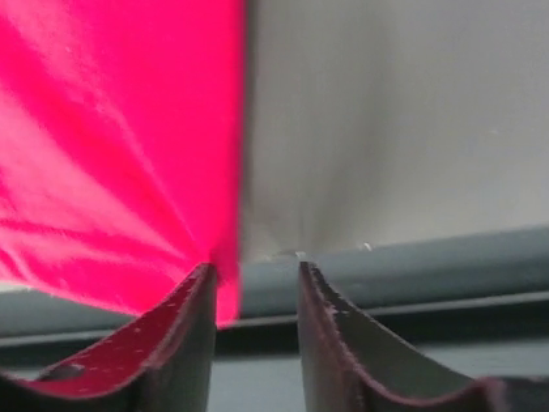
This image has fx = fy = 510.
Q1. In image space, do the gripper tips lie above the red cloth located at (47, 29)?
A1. nope

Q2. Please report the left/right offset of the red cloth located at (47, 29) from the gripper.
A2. left by 5cm

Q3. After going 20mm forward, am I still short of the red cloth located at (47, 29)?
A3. yep

